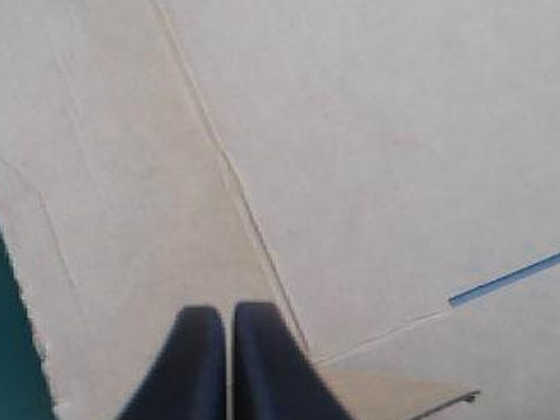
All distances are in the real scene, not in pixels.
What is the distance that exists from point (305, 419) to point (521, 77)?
0.962 ft

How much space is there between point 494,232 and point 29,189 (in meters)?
0.178

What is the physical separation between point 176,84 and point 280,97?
0.045 meters

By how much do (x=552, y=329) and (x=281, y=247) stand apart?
0.104 meters

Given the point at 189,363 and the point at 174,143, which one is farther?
the point at 174,143

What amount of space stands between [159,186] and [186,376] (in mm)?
237

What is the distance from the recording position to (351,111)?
13.93 inches

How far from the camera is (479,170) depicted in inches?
13.51

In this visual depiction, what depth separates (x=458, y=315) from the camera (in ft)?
1.075

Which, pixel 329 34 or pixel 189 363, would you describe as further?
pixel 329 34

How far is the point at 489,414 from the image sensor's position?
0.318 meters

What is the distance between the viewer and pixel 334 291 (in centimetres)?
33.3

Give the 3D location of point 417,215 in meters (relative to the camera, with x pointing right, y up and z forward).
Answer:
(0.054, -0.002, 0.339)

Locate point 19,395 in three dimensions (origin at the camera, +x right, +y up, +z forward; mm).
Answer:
(-102, -72, 330)

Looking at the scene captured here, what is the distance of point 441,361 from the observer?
32.4 cm

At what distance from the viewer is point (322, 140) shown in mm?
351

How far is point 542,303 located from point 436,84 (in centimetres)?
9.7

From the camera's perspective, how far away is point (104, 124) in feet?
1.074

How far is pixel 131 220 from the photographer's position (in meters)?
0.316

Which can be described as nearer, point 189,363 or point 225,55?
point 189,363

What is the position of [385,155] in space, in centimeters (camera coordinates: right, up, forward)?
(4.3, 2.2, 34.7)
